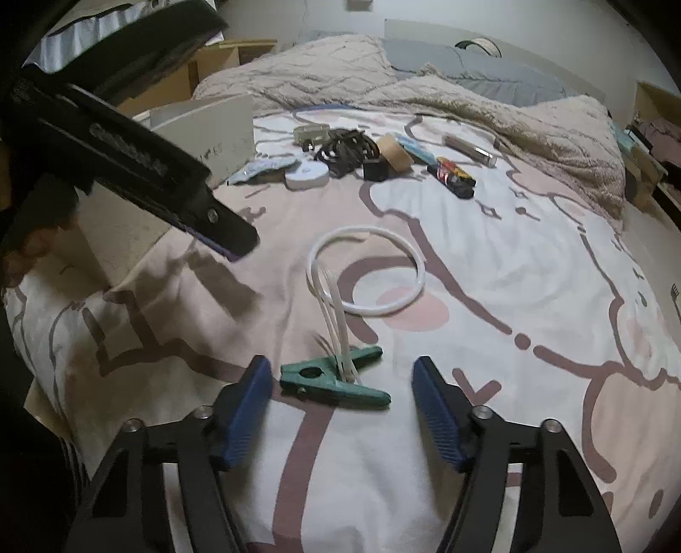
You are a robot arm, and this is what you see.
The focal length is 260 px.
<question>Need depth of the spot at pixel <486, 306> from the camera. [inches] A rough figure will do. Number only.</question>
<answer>6</answer>
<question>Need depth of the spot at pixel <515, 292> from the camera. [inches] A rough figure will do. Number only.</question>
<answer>7</answer>
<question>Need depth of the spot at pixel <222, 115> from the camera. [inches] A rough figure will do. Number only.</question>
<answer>10</answer>
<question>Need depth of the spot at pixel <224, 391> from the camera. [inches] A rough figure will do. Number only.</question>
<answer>3</answer>
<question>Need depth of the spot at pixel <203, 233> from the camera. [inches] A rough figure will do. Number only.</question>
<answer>4</answer>
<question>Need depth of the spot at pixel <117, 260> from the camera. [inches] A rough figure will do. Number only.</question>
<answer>7</answer>
